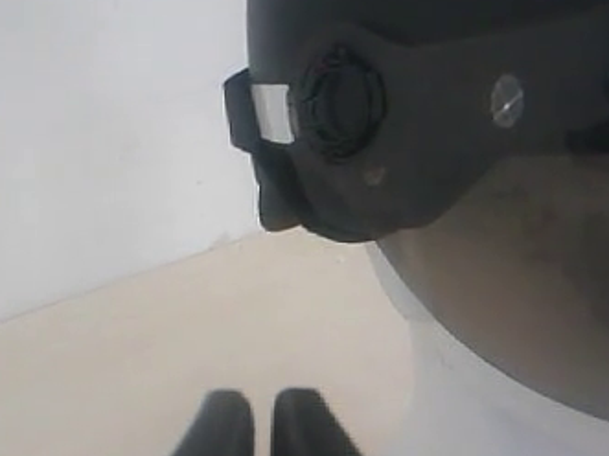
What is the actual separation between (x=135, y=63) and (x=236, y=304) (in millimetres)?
205

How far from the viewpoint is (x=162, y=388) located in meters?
0.630

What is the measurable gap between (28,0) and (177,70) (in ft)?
0.423

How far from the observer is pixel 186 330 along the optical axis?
0.696 m

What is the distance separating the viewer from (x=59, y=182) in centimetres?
70.8

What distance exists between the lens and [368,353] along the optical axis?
65.2 centimetres

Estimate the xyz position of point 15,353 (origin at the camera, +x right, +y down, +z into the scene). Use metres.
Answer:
(-0.220, 0.096, 0.681)

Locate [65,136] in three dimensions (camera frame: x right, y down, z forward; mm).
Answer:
(-185, -70, 696)

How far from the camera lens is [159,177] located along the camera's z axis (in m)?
0.752

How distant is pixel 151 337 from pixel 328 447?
0.607 metres

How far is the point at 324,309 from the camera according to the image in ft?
2.317

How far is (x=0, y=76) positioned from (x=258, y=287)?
258 mm

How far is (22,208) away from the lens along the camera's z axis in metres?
0.701

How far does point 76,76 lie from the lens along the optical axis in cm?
68.1

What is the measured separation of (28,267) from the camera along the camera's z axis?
2.370 ft

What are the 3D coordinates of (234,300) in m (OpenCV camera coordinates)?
(-0.057, 0.059, 0.729)
